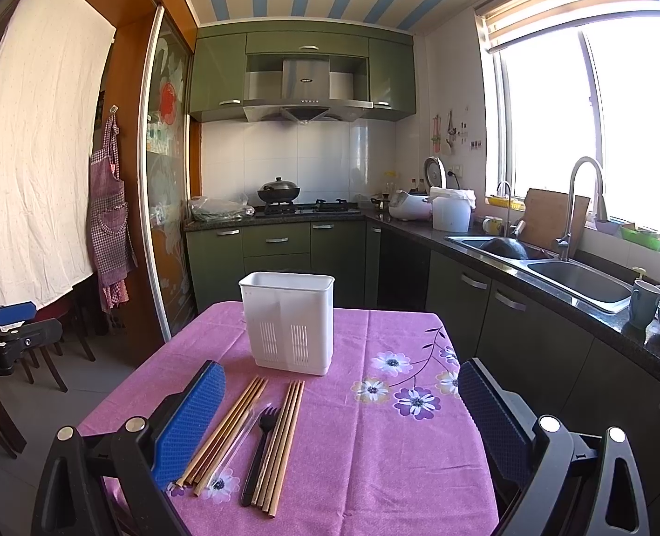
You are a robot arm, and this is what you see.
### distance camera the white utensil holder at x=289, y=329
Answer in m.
0.434 meters, roughly.

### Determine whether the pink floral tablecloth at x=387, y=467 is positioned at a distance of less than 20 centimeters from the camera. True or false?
False.

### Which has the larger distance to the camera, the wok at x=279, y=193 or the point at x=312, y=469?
The wok at x=279, y=193, it's more distant.

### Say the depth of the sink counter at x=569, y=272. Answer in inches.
About 31.7 inches from the camera.

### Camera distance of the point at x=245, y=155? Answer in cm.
Approximately 222.7 centimeters.

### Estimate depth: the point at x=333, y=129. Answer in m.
I'd estimate 2.313 meters.

